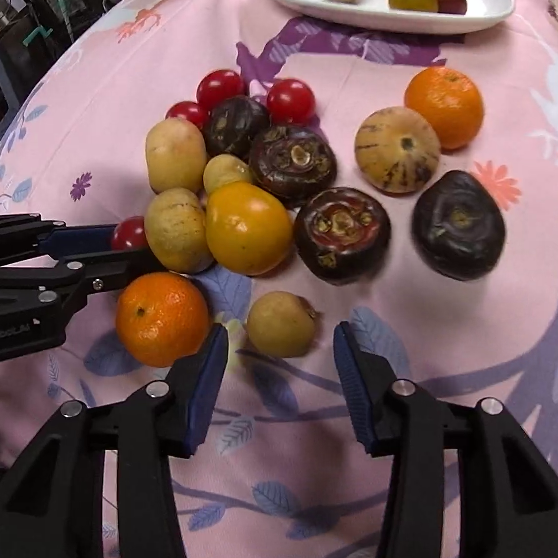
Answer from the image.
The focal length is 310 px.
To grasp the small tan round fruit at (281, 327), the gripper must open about 2.8 centimetres.
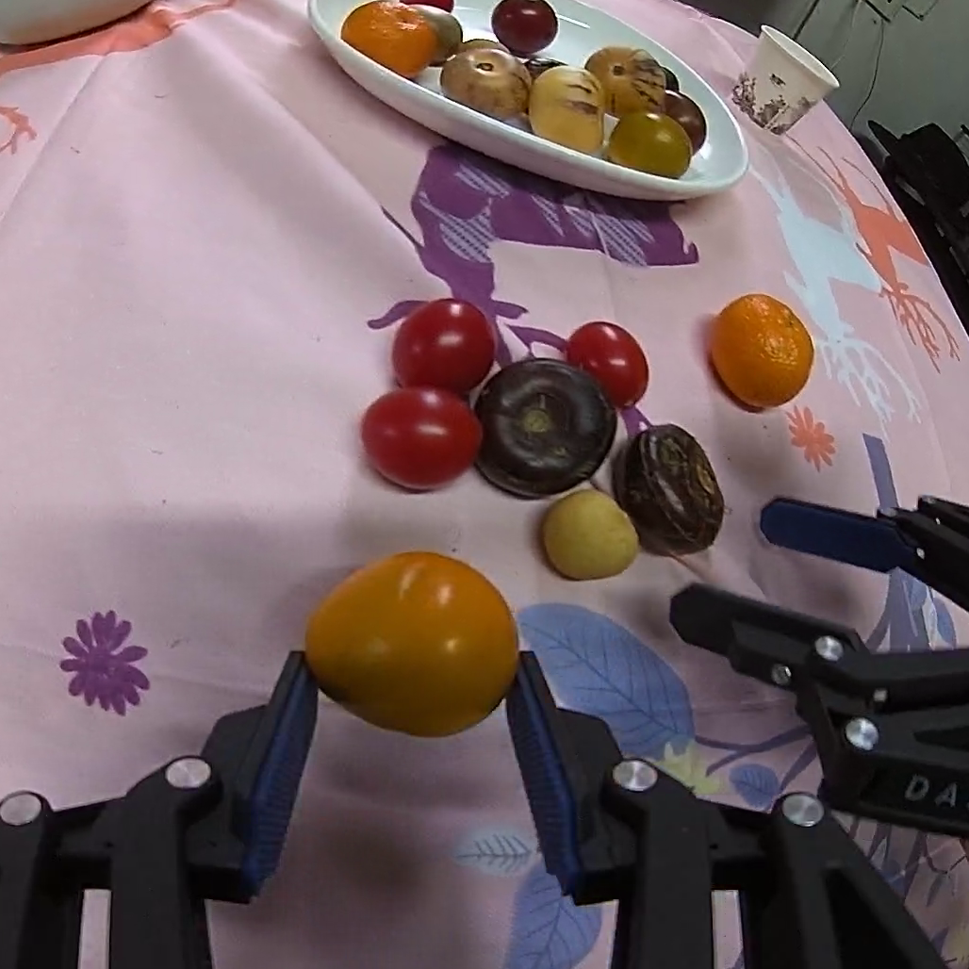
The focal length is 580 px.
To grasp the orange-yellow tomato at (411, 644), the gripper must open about 3.9 centimetres.
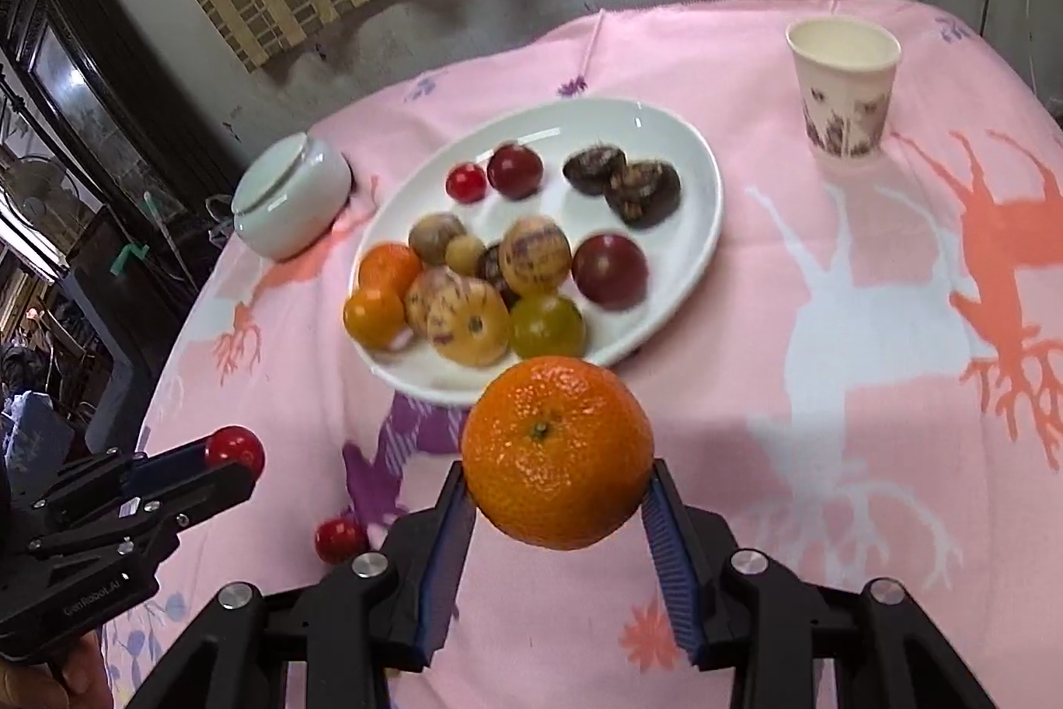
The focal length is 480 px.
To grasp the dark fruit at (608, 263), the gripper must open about 3.9 centimetres.
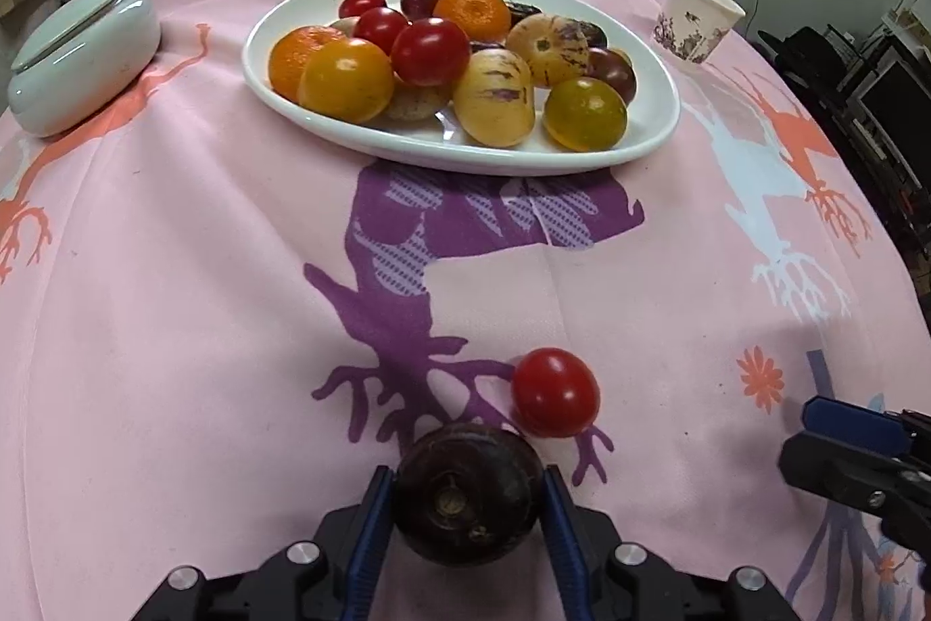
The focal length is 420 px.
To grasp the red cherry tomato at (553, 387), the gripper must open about 2.9 centimetres.
